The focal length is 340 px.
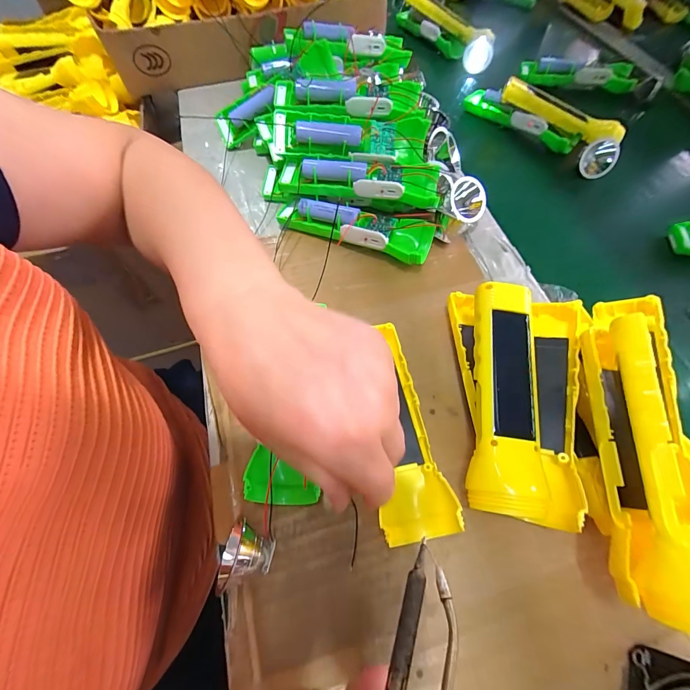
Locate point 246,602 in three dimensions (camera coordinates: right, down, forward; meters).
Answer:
(-0.063, 0.165, 0.217)

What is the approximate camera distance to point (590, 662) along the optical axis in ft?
0.667

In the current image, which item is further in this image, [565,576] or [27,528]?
[565,576]

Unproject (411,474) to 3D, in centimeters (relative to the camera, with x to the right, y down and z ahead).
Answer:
(4.8, 9.2, 24.2)

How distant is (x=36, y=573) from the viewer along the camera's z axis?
15.8cm

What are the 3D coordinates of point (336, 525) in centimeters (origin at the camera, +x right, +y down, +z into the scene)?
(-0.6, 12.6, 23.6)

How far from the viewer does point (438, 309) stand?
1.060ft

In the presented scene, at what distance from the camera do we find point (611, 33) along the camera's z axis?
2.135 feet

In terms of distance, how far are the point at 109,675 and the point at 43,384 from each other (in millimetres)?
156

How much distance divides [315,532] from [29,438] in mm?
172

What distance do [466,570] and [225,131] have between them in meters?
0.529

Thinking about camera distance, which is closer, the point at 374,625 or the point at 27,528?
the point at 27,528

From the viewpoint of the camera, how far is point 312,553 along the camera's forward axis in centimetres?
22.8

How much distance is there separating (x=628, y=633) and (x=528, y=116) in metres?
0.531

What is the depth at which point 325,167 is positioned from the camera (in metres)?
0.342

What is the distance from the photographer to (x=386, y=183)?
1.070 feet

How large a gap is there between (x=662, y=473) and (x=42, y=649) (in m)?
0.316

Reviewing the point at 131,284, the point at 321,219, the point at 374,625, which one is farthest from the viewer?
the point at 131,284

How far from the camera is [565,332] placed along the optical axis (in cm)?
27.3

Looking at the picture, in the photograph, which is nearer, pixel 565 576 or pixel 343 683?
pixel 343 683

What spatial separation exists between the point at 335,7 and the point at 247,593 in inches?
29.09

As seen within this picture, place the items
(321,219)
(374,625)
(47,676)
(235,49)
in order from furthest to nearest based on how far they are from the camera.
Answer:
(235,49) → (321,219) → (374,625) → (47,676)

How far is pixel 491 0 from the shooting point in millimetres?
690
